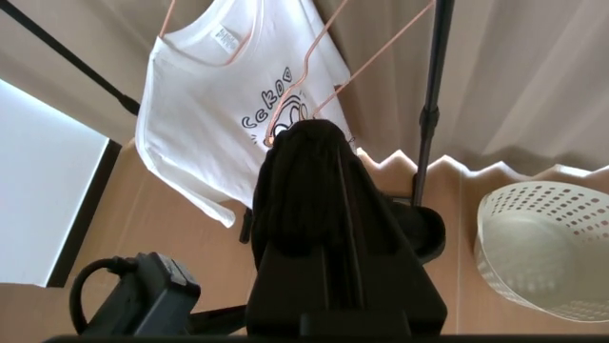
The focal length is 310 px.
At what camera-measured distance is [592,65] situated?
0.699 metres

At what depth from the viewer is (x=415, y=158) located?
1.304 meters

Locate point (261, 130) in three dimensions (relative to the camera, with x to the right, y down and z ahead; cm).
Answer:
(-9.6, -9.6, 71.7)

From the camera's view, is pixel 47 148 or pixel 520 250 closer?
pixel 520 250

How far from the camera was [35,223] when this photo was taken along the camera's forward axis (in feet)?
5.041

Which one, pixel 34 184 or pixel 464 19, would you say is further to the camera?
pixel 34 184

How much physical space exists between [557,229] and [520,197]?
0.230 metres

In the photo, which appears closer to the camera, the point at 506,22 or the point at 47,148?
the point at 506,22

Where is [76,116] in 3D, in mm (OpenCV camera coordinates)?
(-1200, -291, 1622)

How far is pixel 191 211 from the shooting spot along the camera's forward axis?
166.2 centimetres

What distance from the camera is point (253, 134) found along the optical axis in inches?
28.45

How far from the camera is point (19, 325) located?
1.676 metres

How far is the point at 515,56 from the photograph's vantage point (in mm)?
721

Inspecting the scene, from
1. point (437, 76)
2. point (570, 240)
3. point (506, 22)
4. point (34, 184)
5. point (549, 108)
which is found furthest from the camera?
point (34, 184)

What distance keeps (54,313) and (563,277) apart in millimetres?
2347

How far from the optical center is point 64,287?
168.8cm

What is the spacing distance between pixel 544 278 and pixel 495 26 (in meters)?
0.922

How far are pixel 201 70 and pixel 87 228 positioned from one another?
175.5 centimetres

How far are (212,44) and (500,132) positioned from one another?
96.0 cm

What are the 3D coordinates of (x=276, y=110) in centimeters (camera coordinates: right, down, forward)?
(-5.9, -13.8, 69.7)

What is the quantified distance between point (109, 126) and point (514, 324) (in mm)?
2083

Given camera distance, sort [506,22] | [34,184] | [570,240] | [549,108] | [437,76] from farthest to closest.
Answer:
1. [34,184]
2. [570,240]
3. [549,108]
4. [506,22]
5. [437,76]

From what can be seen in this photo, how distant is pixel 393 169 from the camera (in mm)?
1441
